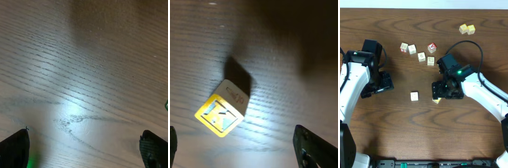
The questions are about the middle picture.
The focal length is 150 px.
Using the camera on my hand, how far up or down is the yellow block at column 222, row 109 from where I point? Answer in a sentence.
That's 0.007 metres up, gripper frame.

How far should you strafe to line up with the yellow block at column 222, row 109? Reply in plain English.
Roughly 0.007 metres to the left for the yellow block at column 222, row 109.

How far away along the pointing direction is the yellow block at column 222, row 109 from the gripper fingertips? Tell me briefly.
Looks like 0.021 metres.

